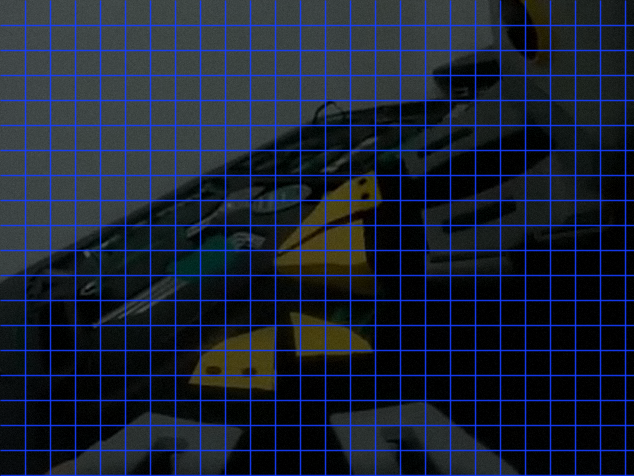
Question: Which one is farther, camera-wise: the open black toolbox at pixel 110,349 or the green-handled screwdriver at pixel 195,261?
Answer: the green-handled screwdriver

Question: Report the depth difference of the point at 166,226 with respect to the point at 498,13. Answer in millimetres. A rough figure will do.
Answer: ~230 mm

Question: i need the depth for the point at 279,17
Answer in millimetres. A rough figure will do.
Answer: ~694 mm

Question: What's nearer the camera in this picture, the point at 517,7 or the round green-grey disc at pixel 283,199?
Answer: the point at 517,7

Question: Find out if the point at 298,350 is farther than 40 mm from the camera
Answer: yes

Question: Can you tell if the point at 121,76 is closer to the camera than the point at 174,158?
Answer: yes

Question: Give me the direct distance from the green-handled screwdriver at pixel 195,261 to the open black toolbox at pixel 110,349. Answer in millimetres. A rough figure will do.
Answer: ~93 mm

